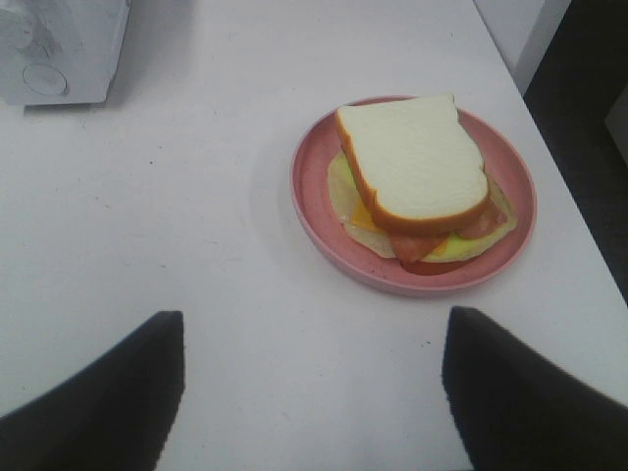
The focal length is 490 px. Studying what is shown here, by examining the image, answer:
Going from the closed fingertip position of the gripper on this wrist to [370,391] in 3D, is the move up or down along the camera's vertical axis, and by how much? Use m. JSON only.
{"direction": "down", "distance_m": 0.089}

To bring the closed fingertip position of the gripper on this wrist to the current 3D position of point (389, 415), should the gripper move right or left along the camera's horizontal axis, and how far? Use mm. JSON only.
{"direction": "right", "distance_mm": 50}

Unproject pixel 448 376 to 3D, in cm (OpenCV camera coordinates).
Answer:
(3.3, 3.8, 11.9)

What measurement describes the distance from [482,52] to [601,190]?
1091 millimetres

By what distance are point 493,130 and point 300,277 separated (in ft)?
0.75

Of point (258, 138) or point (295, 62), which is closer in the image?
point (258, 138)

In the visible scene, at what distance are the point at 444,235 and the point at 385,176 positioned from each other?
2.56 inches

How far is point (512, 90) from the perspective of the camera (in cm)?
53.7

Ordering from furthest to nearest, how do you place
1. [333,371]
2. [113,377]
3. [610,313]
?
[610,313] → [333,371] → [113,377]

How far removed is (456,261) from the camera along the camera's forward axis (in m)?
0.39

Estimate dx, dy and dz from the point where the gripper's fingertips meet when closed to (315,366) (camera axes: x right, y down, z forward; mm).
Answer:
(1, 74, 230)

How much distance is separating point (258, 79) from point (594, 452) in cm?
50.5

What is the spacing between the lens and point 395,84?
1.750 ft

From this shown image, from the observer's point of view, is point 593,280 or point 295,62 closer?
point 593,280

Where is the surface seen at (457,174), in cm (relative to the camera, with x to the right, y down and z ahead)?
(11.4, -3.5, 39.1)

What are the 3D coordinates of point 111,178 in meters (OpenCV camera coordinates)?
(-0.181, -0.036, 0.441)

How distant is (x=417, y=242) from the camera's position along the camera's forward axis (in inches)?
14.88

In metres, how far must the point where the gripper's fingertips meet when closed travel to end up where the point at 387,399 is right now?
0.24

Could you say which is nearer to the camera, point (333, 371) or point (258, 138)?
point (333, 371)

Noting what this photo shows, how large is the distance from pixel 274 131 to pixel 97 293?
21.8 centimetres

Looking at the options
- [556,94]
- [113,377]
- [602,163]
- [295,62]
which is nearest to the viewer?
[113,377]

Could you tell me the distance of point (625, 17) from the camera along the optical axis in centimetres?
197.7

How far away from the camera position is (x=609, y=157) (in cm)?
152.7

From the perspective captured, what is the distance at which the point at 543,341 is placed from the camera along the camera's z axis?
371mm

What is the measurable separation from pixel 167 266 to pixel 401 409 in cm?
20.7

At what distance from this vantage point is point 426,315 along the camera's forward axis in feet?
1.24

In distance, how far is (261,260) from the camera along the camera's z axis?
399 mm
